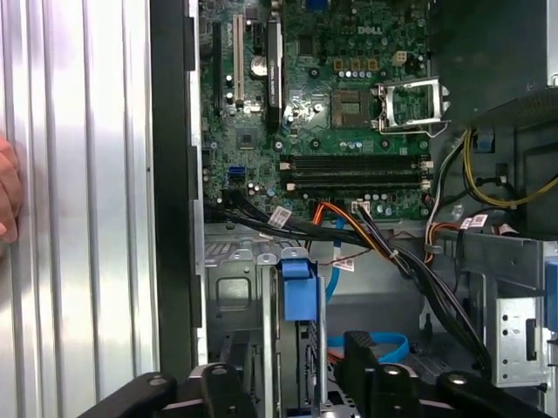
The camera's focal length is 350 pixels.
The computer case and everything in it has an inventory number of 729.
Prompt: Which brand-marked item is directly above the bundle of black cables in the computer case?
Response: The Dell circuit board

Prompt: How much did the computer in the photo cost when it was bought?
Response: The photo doesn't show the price, so I can't tell.

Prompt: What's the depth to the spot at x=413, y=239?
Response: 381 millimeters

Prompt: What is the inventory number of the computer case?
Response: The computer case's inventory number is 729.

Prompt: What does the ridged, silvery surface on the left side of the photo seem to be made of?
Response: Metal

